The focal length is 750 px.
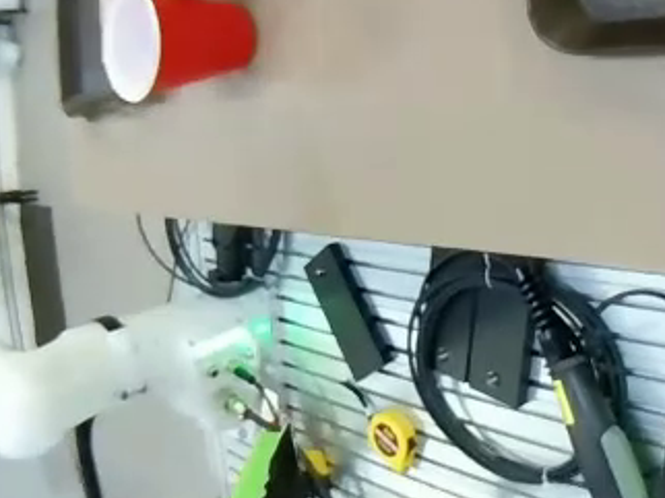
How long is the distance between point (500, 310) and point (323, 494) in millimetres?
394

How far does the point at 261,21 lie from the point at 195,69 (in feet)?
0.255

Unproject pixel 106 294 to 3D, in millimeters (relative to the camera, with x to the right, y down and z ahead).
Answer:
(-1060, 206, 3389)

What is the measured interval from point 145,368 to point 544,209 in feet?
2.032

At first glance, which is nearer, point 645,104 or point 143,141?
point 645,104

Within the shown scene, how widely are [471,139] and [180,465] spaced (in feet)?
9.354

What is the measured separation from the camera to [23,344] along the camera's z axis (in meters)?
4.022

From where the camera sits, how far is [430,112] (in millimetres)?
512

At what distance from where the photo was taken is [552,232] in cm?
45.2

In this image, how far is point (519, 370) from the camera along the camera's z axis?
2.146 ft

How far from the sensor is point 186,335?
3.113 ft

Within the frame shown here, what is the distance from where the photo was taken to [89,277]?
3.517m

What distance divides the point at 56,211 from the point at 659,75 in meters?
3.712

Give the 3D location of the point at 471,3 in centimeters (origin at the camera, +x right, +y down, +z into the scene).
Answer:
(8.8, -16.2, 46.9)

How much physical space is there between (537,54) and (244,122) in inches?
12.80

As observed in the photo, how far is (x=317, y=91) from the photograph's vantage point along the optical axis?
60.3 cm

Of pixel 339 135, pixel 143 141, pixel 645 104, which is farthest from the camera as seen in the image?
pixel 143 141

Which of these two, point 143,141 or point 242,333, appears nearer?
point 143,141

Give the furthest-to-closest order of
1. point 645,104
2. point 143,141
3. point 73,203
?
point 73,203, point 143,141, point 645,104

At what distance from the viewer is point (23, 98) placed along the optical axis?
388.5cm

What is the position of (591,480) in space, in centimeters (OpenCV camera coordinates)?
(20.9, 19.3, 57.1)

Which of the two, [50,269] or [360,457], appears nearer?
[360,457]

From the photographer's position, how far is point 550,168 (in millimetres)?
444
